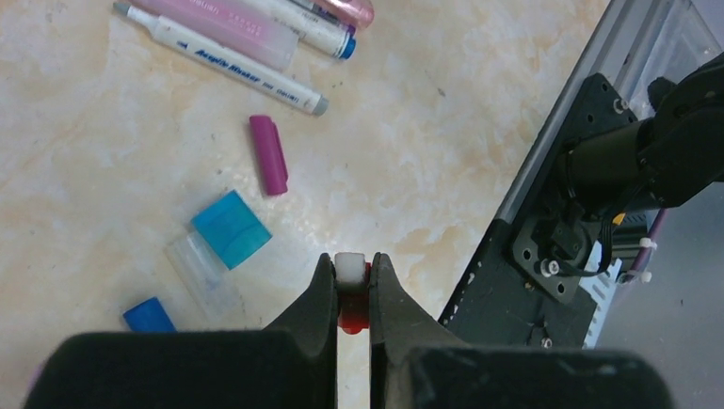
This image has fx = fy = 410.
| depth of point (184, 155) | 20.0 centimeters |
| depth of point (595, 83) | 34.8 centimeters |
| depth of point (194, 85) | 20.7 centimeters |
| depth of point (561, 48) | 34.9 centimeters |
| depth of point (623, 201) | 27.5 centimeters |
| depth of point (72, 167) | 17.8 centimeters |
